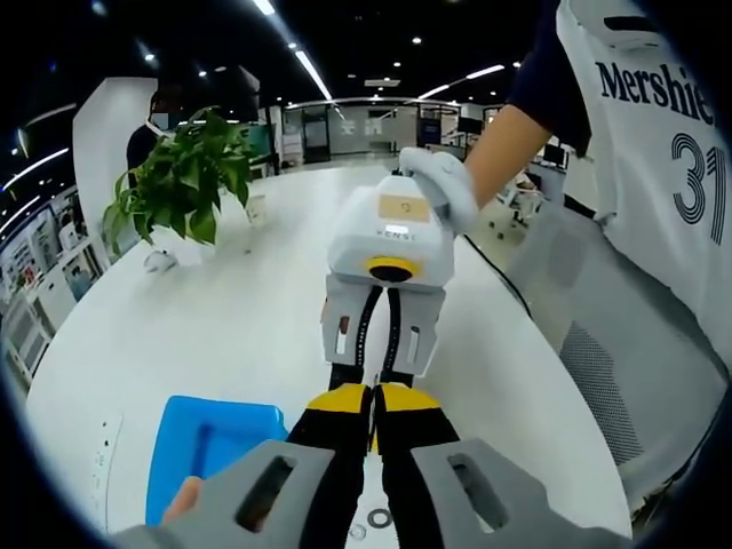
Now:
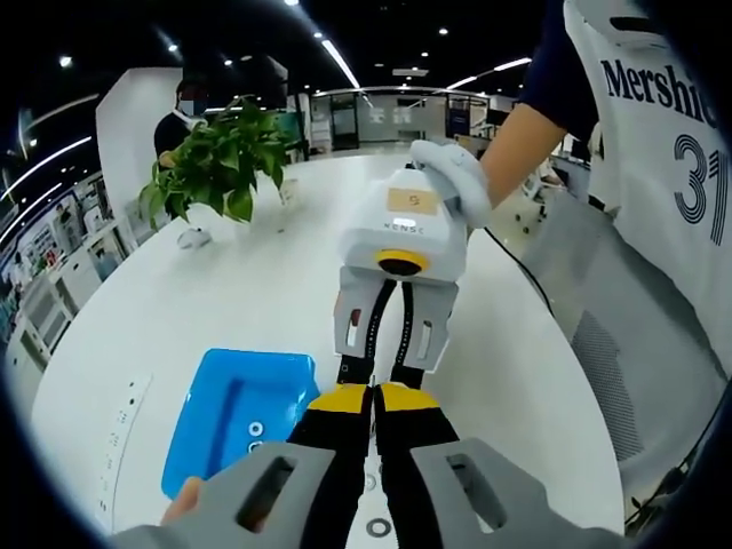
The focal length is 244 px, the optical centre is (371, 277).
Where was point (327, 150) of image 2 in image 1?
[299, 163]
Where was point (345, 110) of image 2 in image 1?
[317, 122]
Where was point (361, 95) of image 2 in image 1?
[333, 107]
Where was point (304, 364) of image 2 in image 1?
[272, 414]
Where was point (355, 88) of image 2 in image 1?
[327, 100]
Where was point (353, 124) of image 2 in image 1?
[325, 136]
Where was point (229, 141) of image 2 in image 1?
[190, 156]
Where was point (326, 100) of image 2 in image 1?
[298, 112]
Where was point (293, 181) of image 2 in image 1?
[260, 197]
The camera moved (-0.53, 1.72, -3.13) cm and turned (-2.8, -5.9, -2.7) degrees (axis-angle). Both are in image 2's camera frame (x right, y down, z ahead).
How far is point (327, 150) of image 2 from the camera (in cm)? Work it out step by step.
In image 1: (299, 163)
Lens distortion: too large to triangulate
Depth by eye ≈ 584.2 cm
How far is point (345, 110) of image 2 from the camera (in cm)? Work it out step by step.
In image 1: (317, 122)
Lens distortion: too large to triangulate
Depth by eye ≈ 535.1 cm
